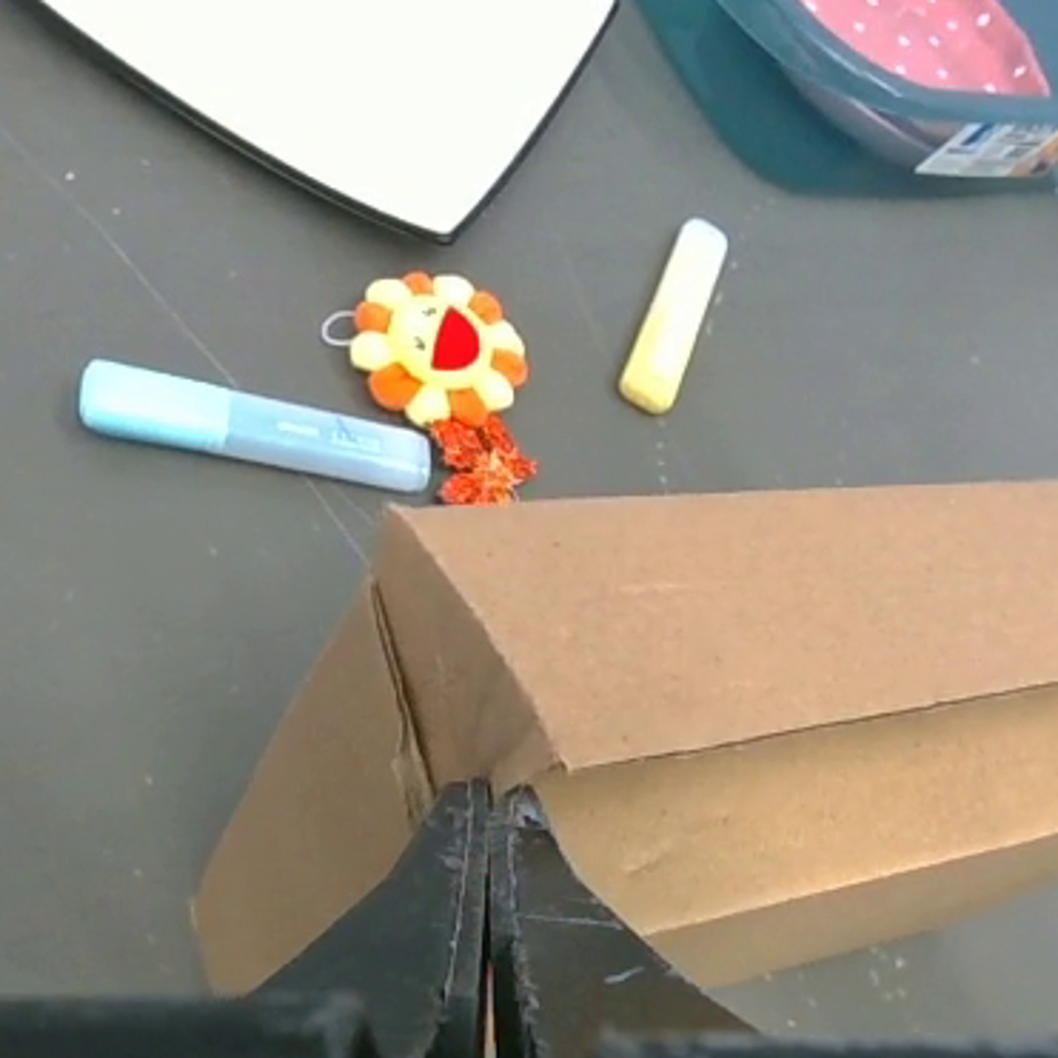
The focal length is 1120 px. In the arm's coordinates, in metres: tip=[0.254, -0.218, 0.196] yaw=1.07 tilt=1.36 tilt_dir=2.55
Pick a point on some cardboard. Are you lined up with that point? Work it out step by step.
Cardboard: pixel (814, 722)
Going straight down, the gripper lands at: (489, 812)
Offset right in the image ≈ 0.040 m
Offset up in the image ≈ 0.013 m
Image right, in the arm's axes = (cos(yaw), sin(yaw)) = (cos(1.07), sin(1.07)) = (0.480, 0.877)
Image up, in the arm's axes = (-sin(yaw), cos(yaw)) = (-0.877, 0.480)
Move = offset right × image right + offset up × image up = 0.040 × (0.480, 0.877) + 0.013 × (-0.877, 0.480) = (0.008, 0.041) m
New position = tip + move = (0.254, -0.218) + (0.008, 0.041) = (0.262, -0.177) m
Distance to move = √(0.008² + 0.041²) = 0.042 m
Lined up (within 0.02 m)? 0.042 ≥ 0.02, so no
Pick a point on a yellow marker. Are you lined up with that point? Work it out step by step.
Yellow marker: pixel (680, 303)
Going straight down, the gripper lands at: (489, 812)
Offset right in the image ≈ 0.158 m
Offset up in the image ≈ 0.312 m
Image right, in the arm's axes = (cos(yaw), sin(yaw)) = (cos(1.07), sin(1.07)) = (0.480, 0.877)
Image up, in the arm's axes = (-sin(yaw), cos(yaw)) = (-0.877, 0.480)
Move = offset right × image right + offset up × image up = 0.158 × (0.480, 0.877) + 0.312 × (-0.877, 0.480) = (-0.198, 0.288) m
New position = tip + move = (0.254, -0.218) + (-0.198, 0.288) = (0.056, 0.070) m
Distance to move = √((-0.198)² + 0.288²) = 0.349 m
Lined up (within 0.02 m)? 0.349 ≥ 0.02, so no
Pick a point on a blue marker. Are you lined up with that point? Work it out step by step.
Blue marker: pixel (129, 403)
Going straight down, the gripper lands at: (489, 812)
Offset right in the image ≈ -0.057 m
Offset up in the image ≈ 0.185 m
Image right, in the arm's axes = (cos(yaw), sin(yaw)) = (cos(1.07), sin(1.07)) = (0.480, 0.877)
Image up, in the arm's axes = (-sin(yaw), cos(yaw)) = (-0.877, 0.480)
Move = offset right × image right + offset up × image up = -0.057 × (0.480, 0.877) + 0.185 × (-0.877, 0.480) = (-0.190, 0.039) m
New position = tip + move = (0.254, -0.218) + (-0.190, 0.039) = (0.064, -0.179) m
Distance to move = √((-0.190)² + 0.039²) = 0.194 m
Lined up (within 0.02 m)? 0.194 ≥ 0.02, so no
